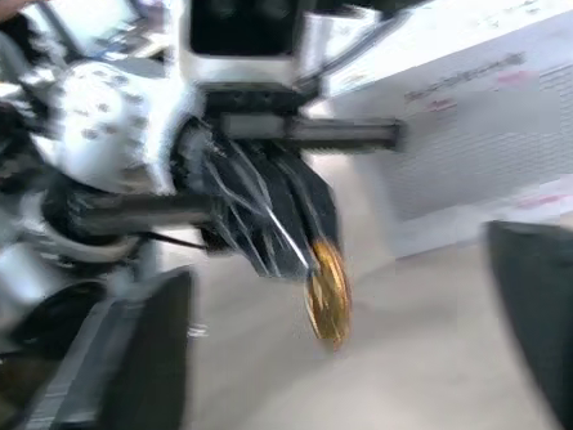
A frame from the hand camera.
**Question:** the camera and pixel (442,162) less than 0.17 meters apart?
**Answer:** No.

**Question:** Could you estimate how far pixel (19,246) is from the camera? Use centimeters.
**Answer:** It's 33.3 centimeters away.

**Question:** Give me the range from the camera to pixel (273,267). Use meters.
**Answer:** 0.153 meters, roughly.

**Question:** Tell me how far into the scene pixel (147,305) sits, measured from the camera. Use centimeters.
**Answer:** That's 8.0 centimeters.

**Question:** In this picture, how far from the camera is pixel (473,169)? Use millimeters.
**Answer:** Looks like 339 millimeters.

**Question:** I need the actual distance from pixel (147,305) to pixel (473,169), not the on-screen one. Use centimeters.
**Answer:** They're about 30.0 centimeters apart.

